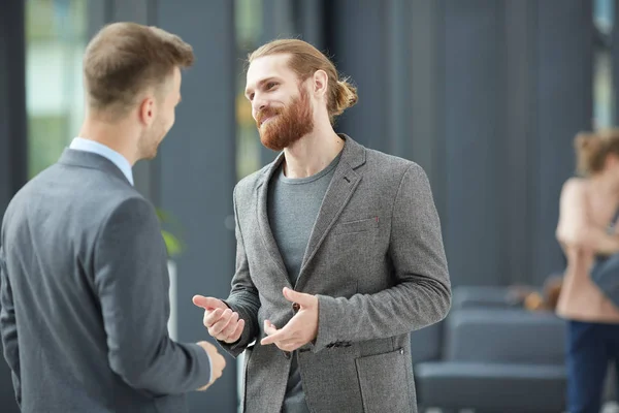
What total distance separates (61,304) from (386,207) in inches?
31.4

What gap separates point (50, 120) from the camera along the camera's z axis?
631 cm

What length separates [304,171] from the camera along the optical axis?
3.77 m

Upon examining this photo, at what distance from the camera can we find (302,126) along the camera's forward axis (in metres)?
3.60

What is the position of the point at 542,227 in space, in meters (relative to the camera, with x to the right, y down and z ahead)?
(2.29, 0.21, 16.51)

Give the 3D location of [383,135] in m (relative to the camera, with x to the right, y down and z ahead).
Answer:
(0.71, -0.68, 16.22)

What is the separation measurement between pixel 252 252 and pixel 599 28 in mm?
13414

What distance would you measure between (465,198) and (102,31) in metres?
14.5

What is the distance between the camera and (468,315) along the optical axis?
459 inches

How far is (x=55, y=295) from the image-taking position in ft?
10.1

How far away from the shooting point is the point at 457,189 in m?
17.6

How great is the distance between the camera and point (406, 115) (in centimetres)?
1539

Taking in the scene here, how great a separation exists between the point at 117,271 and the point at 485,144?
1466 cm

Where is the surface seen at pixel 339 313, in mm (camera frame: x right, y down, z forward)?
(61, 213, 3339)

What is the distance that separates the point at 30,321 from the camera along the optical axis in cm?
317

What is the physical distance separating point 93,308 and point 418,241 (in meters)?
0.78

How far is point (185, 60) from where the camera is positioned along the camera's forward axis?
3.31 m

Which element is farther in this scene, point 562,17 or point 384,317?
point 562,17

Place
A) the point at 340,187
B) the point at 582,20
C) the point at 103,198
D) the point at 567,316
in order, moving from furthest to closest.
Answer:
the point at 582,20 → the point at 567,316 → the point at 340,187 → the point at 103,198

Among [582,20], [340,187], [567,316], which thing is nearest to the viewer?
[340,187]

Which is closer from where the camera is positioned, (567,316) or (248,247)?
(248,247)

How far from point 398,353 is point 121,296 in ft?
2.92

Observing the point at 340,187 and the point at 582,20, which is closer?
the point at 340,187
